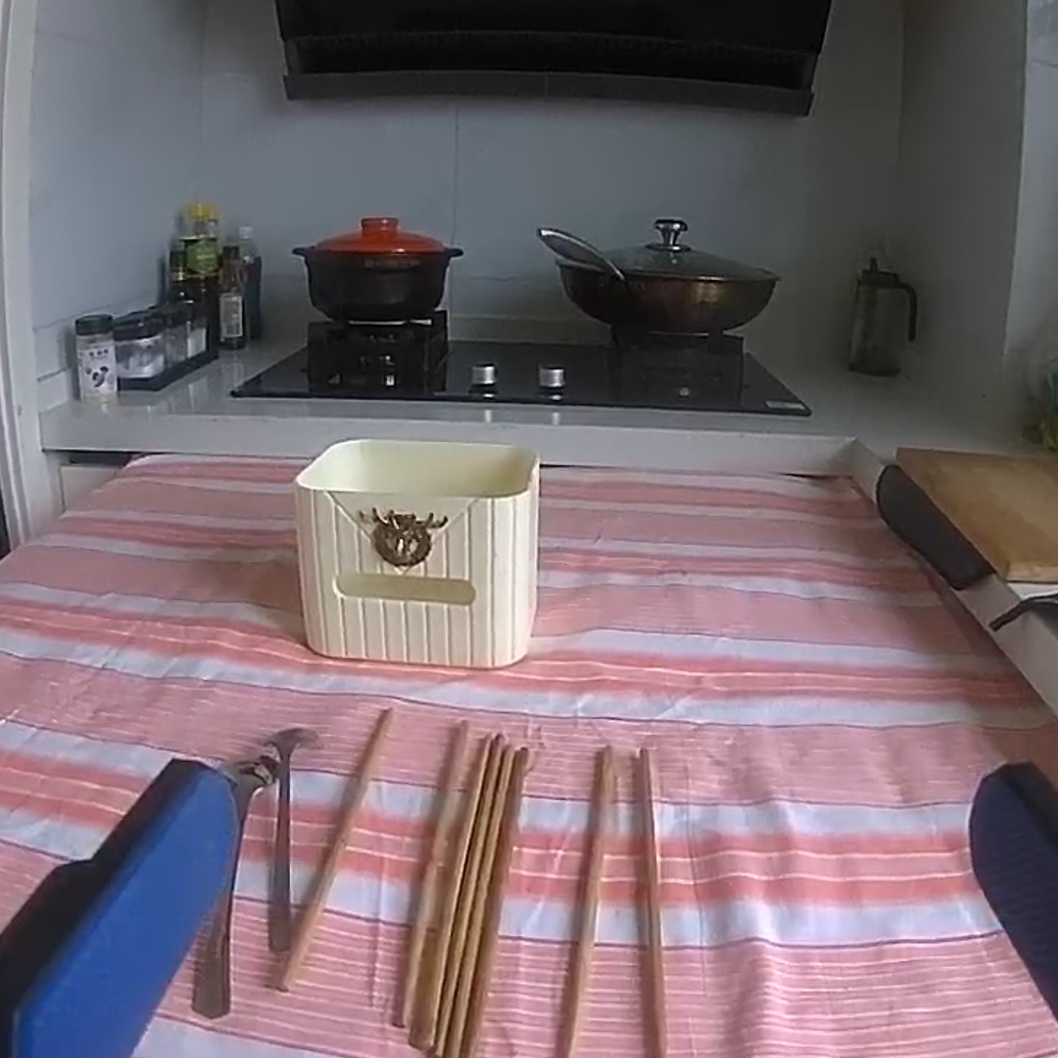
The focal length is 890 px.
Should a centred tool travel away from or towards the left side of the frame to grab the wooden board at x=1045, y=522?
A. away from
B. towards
A.

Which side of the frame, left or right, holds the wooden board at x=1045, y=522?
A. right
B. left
A.

